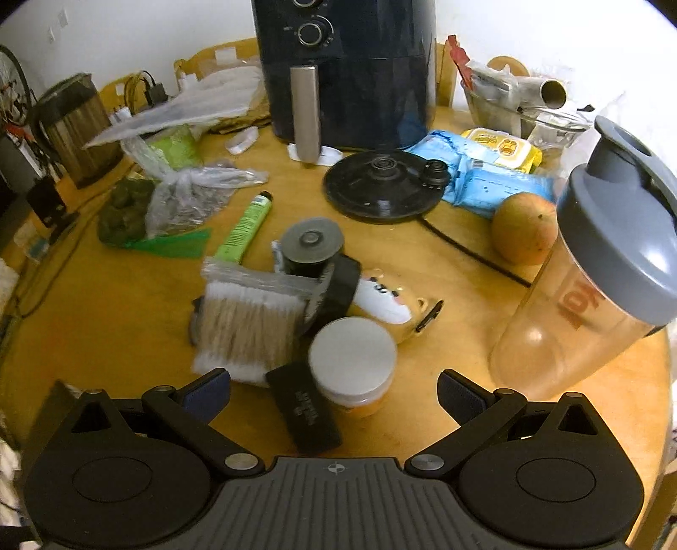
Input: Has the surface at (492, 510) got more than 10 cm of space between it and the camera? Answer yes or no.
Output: No
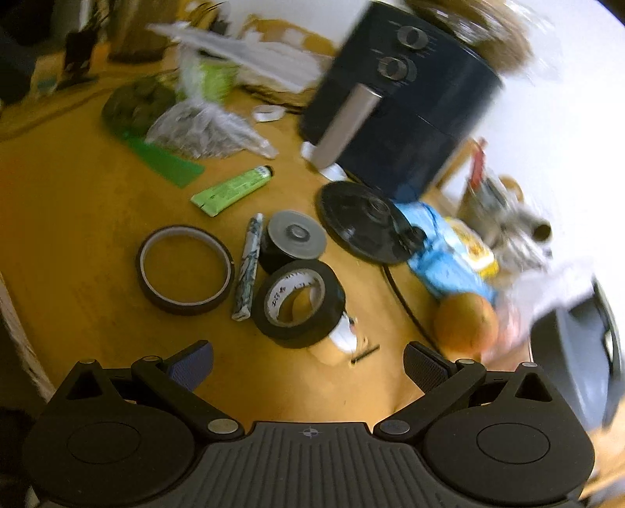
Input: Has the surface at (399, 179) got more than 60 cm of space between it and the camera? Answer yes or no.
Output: No
